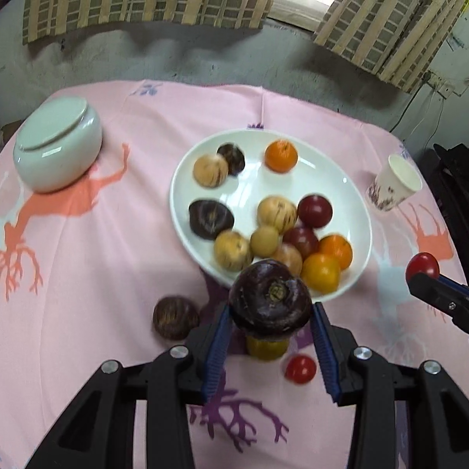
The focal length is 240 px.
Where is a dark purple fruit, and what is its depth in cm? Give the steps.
Location: (210, 218)
Opposite edges: (189, 219), (234, 219)
Span in the image = 234 - 189 = 45 px
Real span ≈ 4.6 cm
Distance from the camera = focal length × real span / span in the image = 240 × 4.6 / 45 = 24.5 cm
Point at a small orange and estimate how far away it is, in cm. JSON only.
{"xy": [281, 155], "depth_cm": 30.7}
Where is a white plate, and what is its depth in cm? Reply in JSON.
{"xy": [316, 172], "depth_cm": 34.7}
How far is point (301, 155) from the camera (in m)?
0.34
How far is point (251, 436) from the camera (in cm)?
17.3
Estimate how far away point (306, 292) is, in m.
0.12
